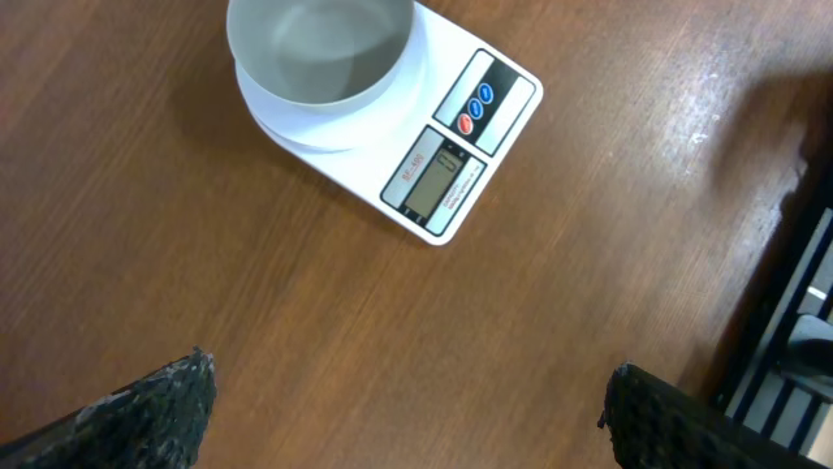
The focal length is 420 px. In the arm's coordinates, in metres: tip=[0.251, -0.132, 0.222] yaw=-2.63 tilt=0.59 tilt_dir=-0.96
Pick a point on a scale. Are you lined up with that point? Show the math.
Scale: pixel (426, 141)
Spot straight below the gripper: (436, 318)
Offset right in the picture ≈ -0.007 m
Offset up in the picture ≈ 0.132 m
Picture right, in the arm's axes = (cos(yaw), sin(yaw)) = (cos(-2.63), sin(-2.63)) = (-0.872, -0.490)
Picture up, in the arm's axes = (-sin(yaw), cos(yaw)) = (0.490, -0.872)
Move = offset right * picture right + offset up * picture up = -0.007 * (-0.872, -0.490) + 0.132 * (0.490, -0.872) = (0.071, -0.112) m
Target = tip + move = (0.251, -0.132) + (0.071, -0.112) = (0.322, -0.244) m
Distance to move = sqrt(0.071^2 + (-0.112)^2) = 0.133 m
Lined up (within 0.02 m)? 0.133 >= 0.02, so no
